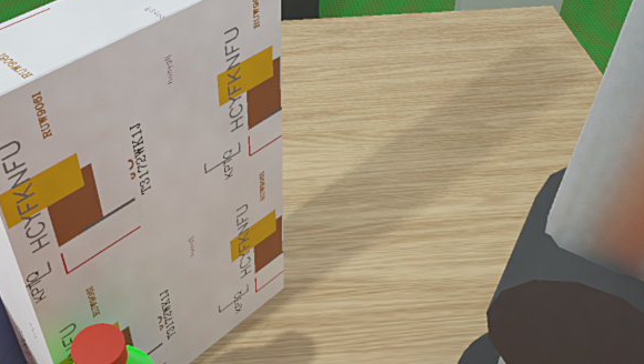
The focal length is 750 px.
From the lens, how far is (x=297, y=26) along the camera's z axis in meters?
0.923

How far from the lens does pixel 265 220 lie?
545 millimetres

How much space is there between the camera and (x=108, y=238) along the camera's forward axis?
1.391 feet

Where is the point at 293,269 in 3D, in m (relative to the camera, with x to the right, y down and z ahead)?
(-0.024, 0.074, 0.635)

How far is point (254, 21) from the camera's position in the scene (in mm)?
429

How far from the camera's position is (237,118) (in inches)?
18.13

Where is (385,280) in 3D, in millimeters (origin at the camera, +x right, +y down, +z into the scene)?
(52, 81, 630)

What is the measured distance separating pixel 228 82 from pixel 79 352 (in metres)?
0.175

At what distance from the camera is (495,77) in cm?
85.1

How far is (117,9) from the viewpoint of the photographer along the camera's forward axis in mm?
378

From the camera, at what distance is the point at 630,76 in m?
0.323

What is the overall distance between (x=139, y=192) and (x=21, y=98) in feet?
0.355
